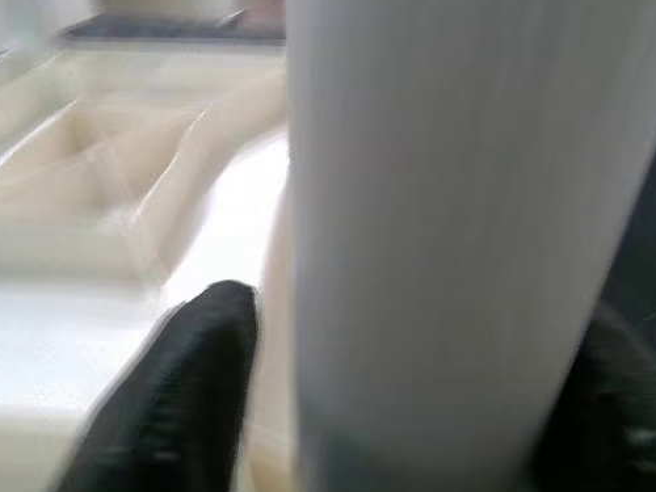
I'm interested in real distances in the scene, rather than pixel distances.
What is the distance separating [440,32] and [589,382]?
0.142 feet

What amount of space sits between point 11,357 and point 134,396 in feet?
0.57

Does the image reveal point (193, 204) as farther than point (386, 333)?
Yes

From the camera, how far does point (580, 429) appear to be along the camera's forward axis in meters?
0.06

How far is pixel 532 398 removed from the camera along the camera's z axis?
63mm

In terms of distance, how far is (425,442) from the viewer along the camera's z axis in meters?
0.06

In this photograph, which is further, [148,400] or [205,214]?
[205,214]

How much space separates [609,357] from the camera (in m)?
0.06

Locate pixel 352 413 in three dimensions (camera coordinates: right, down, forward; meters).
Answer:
(0.003, 0.021, 0.066)

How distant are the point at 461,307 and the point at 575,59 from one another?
1.05 inches

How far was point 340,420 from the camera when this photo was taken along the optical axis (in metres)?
0.07

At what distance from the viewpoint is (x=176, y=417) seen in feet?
0.21

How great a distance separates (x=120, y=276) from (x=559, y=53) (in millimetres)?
228

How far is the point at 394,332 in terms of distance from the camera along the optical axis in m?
0.06

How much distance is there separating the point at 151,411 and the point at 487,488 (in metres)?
0.04

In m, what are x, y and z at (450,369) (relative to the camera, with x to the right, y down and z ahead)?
(0.014, 0.014, 0.059)

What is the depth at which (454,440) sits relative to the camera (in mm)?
64

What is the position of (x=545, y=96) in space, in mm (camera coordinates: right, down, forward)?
(22, -15, 52)

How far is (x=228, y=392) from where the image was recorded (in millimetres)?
74
